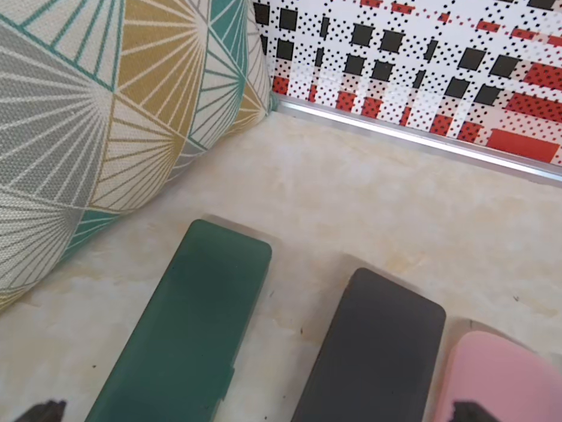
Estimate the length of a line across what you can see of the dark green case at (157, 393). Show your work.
Real size ≈ 6.9 cm
Edges: (109, 375), (214, 415)
Apparent size = √((214 − 109)² + (415 − 375)²) = 112 px
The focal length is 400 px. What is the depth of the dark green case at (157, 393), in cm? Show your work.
Depth = focal length × real size / apparent size = 400 × 6.9 / 112 = 24.6 cm
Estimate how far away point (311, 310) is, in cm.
30.4
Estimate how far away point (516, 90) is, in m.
0.406
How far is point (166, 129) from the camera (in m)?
0.268
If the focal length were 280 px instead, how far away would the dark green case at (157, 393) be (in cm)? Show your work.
Depth = focal length × real size / apparent size = 280 × 6.9 / 112 = 17.2 cm
